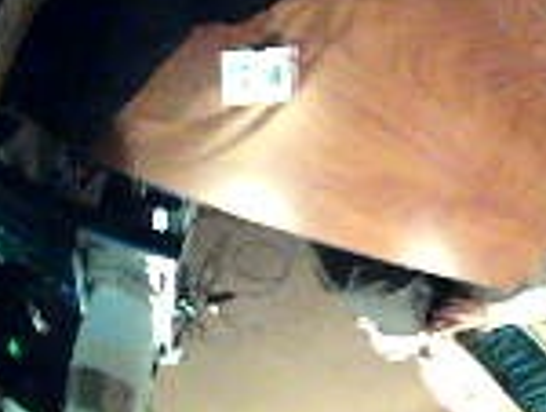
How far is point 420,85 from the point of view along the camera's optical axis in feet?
0.594

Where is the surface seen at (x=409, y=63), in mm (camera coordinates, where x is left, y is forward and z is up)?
(-87, 174, 108)

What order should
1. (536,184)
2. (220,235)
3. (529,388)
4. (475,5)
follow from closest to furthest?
1. (475,5)
2. (536,184)
3. (529,388)
4. (220,235)

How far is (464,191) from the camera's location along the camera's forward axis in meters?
0.223

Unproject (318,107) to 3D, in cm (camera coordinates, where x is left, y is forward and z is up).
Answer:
(-2.8, 19.7, 7.0)

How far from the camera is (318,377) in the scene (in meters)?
1.767

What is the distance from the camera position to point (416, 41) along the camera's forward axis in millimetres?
166

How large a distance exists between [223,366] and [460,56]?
188.4 cm

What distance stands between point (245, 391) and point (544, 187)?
2.136 meters

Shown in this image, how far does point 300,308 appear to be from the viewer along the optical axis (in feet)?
4.604

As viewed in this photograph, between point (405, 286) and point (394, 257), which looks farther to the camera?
point (405, 286)

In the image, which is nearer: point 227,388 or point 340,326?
point 340,326

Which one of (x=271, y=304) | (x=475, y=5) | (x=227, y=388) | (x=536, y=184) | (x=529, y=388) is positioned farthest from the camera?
(x=227, y=388)

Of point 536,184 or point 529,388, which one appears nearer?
point 536,184

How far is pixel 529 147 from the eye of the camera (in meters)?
0.192

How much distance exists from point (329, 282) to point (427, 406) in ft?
10.522

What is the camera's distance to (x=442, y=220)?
24.1cm

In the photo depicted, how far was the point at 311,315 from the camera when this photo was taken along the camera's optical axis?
4.717 feet

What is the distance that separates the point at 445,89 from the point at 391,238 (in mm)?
150

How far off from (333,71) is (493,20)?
13.7cm

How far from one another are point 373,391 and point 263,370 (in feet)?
3.455

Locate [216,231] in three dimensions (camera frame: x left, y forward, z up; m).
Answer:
(0.225, 1.179, -0.095)

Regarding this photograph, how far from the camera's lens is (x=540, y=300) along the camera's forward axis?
477mm
